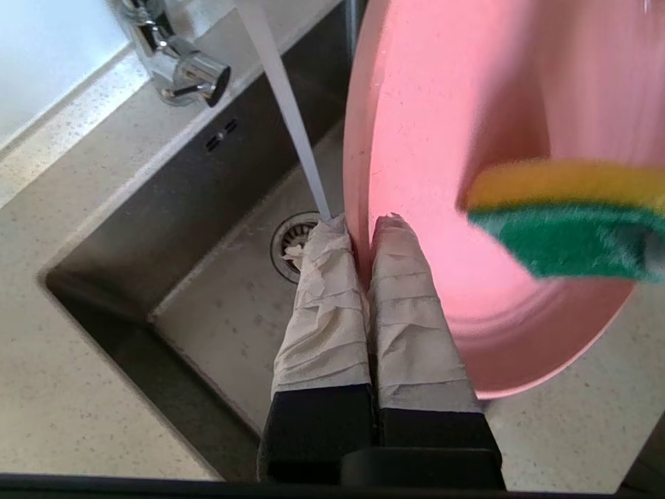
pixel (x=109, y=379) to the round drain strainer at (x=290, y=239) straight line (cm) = 31.0
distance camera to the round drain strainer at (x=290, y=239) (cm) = 62.2
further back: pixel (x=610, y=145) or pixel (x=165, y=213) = pixel (x=165, y=213)
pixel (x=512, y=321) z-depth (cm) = 22.1
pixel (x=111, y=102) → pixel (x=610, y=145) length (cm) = 45.8
